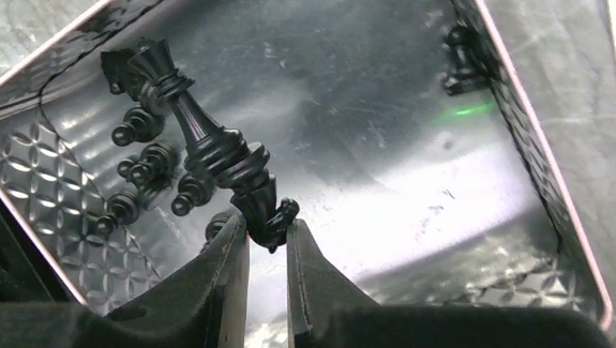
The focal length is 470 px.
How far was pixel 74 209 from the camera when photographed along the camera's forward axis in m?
0.195

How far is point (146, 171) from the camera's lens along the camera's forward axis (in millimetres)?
189

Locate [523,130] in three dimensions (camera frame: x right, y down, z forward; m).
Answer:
(0.071, -0.015, 0.157)

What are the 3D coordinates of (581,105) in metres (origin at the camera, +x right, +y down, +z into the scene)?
(0.102, -0.026, 0.177)

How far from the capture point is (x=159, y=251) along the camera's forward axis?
222mm

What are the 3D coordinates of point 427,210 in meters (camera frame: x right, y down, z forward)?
(0.050, 0.015, 0.196)

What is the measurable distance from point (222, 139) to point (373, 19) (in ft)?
0.261

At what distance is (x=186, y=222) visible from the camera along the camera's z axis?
214mm

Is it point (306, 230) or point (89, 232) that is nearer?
point (306, 230)

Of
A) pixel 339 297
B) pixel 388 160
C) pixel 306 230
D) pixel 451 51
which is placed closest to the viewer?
pixel 339 297

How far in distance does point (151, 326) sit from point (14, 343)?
0.032 m

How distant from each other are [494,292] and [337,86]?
11.0 cm

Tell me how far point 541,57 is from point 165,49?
13.3cm

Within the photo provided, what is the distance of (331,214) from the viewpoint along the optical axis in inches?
7.98

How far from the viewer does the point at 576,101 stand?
0.177m

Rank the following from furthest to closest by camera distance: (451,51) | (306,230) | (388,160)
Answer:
1. (388,160)
2. (451,51)
3. (306,230)

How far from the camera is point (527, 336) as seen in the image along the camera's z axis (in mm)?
33

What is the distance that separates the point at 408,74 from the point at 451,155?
3.7cm

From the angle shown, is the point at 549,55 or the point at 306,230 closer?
the point at 306,230

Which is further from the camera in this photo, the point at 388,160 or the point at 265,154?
the point at 388,160

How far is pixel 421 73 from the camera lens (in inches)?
6.94

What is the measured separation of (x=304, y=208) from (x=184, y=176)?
0.054m

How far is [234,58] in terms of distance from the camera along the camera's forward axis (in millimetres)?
183
